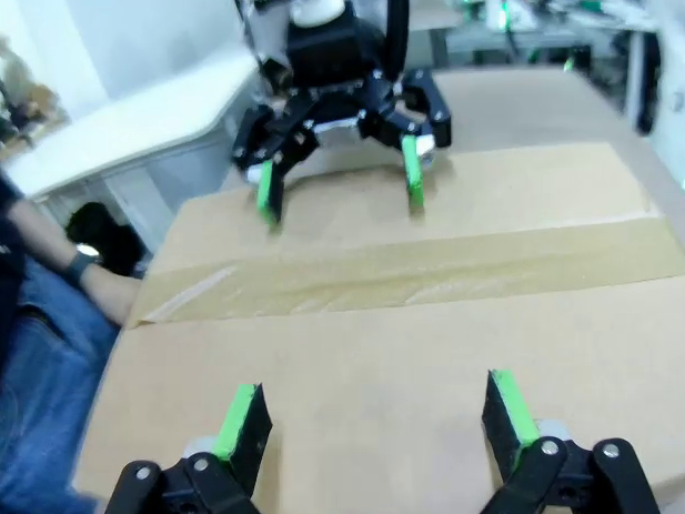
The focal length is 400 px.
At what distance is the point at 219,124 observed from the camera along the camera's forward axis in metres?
0.881

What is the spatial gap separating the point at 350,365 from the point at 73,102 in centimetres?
181.4

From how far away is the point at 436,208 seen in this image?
23.7 centimetres

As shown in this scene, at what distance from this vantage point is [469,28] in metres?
1.397

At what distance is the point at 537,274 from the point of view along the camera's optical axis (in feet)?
0.604

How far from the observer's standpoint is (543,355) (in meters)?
0.144

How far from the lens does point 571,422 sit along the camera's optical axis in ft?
0.399

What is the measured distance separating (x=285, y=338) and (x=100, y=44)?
169.7cm

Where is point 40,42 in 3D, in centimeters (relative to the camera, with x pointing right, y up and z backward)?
(-126.1, 90.7, -116.6)

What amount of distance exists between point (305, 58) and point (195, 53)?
83.82 inches

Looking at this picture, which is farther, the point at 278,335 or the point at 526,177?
the point at 526,177

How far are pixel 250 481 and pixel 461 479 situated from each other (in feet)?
0.231

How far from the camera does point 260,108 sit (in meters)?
0.285

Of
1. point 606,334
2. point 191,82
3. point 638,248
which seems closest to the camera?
point 606,334

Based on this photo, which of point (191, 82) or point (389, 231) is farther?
point (191, 82)

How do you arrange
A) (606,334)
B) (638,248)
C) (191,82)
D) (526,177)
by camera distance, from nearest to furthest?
(606,334)
(638,248)
(526,177)
(191,82)

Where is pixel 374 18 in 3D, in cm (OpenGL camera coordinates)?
(2.4, 18.2, -27.0)

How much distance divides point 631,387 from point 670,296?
0.058 m

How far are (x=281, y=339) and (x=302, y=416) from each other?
4.2 centimetres

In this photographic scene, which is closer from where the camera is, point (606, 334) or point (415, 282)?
point (606, 334)

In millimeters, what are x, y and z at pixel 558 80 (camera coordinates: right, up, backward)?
(372, 306, -579)

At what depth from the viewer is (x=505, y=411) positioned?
0.105 m

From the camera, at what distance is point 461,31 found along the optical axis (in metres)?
1.375
